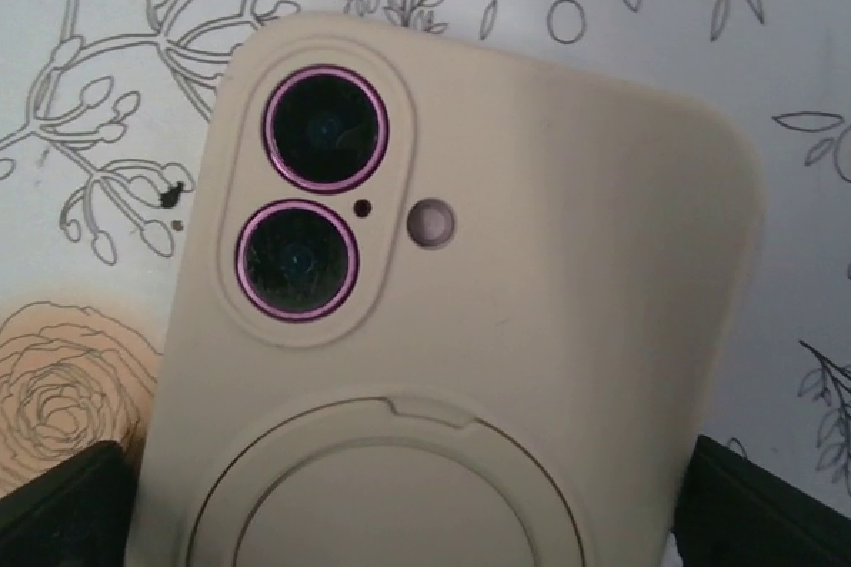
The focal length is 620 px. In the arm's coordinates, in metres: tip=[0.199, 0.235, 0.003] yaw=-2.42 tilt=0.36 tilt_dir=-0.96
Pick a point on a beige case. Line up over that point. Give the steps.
Beige case: at (424, 447)
Spot straight below the gripper: (407, 479)
Error right in the picture ≈ 0.002 m
Error up in the picture ≈ 0.009 m
Picture right, in the arm's axes = (cos(yaw), sin(yaw)) = (cos(-2.42), sin(-2.42)) = (-0.751, -0.661)
Picture up, in the arm's axes = (-sin(yaw), cos(yaw)) = (0.661, -0.751)
Move = error right × picture right + error up × picture up = 0.002 × (-0.751, -0.661) + 0.009 × (0.661, -0.751) = (0.004, -0.008) m
Goal = tip + move = (0.199, 0.235) + (0.004, -0.008) = (0.203, 0.227) m
Length of the move = √(0.004² + (-0.008)²) = 0.009 m
Lined up before the move (within 0.02 m)? 0.009 < 0.02, so yes
